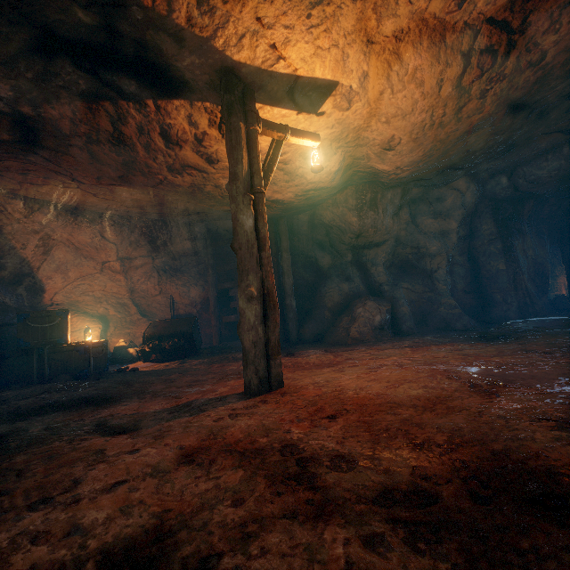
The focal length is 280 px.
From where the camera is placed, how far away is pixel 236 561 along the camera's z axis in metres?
1.17

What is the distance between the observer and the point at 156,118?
5.18 meters

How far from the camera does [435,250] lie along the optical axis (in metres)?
10.1

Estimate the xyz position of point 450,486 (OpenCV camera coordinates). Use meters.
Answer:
(0.91, 1.11, 1.57)

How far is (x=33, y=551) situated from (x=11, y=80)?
5752 mm

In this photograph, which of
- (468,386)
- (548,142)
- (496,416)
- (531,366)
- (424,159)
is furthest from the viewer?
(548,142)

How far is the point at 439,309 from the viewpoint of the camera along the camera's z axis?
9.65 meters

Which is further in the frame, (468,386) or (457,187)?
(457,187)

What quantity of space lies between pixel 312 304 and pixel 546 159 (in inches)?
346

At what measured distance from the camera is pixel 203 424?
2.90 metres

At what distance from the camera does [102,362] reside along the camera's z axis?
301 inches

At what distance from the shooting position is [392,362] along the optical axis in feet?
15.7

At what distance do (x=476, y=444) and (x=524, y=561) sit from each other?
0.87m

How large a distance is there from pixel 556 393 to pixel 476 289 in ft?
32.9

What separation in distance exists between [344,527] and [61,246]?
480 inches

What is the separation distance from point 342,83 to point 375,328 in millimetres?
6165

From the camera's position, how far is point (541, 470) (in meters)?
1.56

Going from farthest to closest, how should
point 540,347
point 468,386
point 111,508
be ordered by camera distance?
point 540,347
point 468,386
point 111,508

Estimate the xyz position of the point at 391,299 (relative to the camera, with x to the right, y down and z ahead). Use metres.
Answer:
(3.63, 0.50, 9.73)

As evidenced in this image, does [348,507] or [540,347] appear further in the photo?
[540,347]

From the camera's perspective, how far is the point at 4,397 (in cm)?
502

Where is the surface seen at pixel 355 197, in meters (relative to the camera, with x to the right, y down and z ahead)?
(2.28, -2.82, 9.16)

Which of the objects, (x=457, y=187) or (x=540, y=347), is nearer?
(x=540, y=347)
